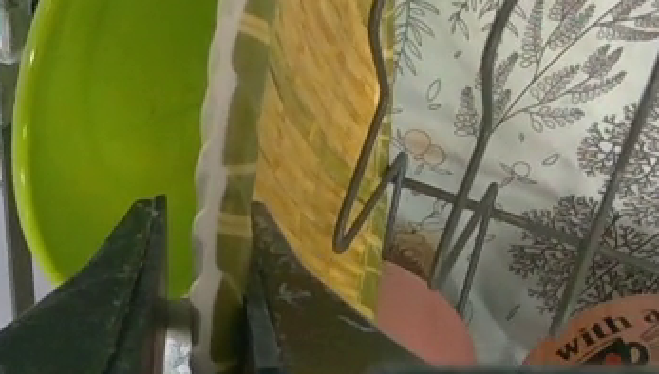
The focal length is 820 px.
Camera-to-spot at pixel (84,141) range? It's about 17.6cm away.
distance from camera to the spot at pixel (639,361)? 24.1cm or so.
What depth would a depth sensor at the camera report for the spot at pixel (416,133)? The camera is 29.7cm from the spot at pixel (416,133).
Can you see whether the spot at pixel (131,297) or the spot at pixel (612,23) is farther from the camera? The spot at pixel (612,23), it's more distant.
